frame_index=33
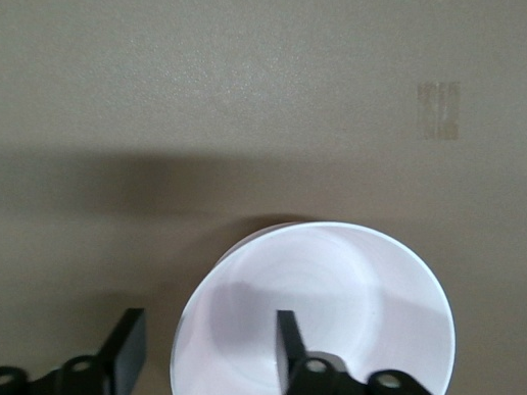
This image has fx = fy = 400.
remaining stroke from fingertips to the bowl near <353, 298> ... 4.2 cm.
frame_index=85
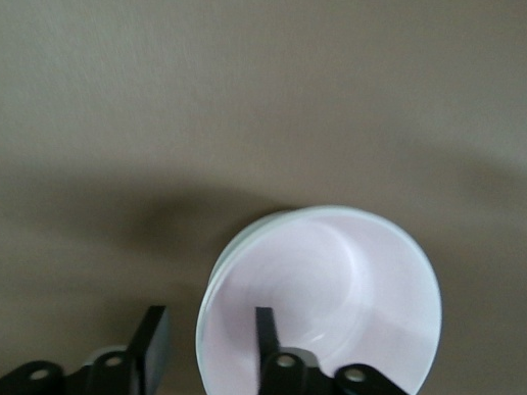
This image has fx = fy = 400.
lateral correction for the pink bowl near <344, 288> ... Right.
